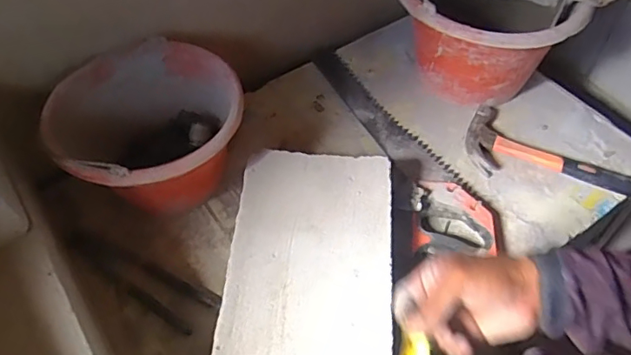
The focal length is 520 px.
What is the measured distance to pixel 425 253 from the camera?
2.290 feet

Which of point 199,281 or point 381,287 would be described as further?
point 199,281

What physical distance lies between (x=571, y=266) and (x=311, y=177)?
0.36m

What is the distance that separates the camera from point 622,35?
93.6 centimetres

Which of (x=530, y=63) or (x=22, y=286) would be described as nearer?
(x=22, y=286)

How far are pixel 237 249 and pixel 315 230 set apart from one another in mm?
99

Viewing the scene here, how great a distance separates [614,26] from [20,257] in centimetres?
101.2

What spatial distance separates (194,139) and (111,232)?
0.18 meters

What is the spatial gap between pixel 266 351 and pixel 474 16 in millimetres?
705

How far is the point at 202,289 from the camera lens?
0.71 meters

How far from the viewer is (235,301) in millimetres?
616

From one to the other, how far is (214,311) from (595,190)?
0.58 m

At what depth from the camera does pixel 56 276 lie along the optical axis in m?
0.56

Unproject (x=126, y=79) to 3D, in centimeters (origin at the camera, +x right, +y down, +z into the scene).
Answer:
(-28.1, -14.6, 77.9)

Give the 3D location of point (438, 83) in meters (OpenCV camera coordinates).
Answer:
(0.210, -0.159, 0.867)

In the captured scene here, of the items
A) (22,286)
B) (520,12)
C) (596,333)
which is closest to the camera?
(596,333)

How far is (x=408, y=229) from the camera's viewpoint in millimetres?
724

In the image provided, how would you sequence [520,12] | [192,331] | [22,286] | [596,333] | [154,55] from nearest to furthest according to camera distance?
[596,333] < [22,286] < [192,331] < [154,55] < [520,12]

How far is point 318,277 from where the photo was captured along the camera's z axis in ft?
2.06

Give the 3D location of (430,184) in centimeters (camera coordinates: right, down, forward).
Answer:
(17.3, 1.1, 76.7)

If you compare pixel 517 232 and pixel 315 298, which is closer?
pixel 315 298

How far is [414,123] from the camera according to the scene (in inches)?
34.30

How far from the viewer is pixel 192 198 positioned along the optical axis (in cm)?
78.5
